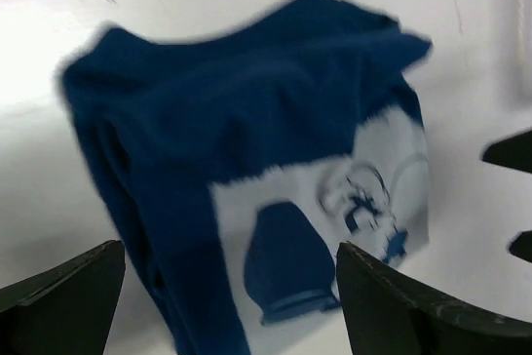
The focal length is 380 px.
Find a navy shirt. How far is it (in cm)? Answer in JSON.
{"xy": [230, 138], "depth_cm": 20.2}
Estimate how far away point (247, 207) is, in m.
0.216
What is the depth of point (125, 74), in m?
0.206
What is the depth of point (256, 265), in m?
0.221
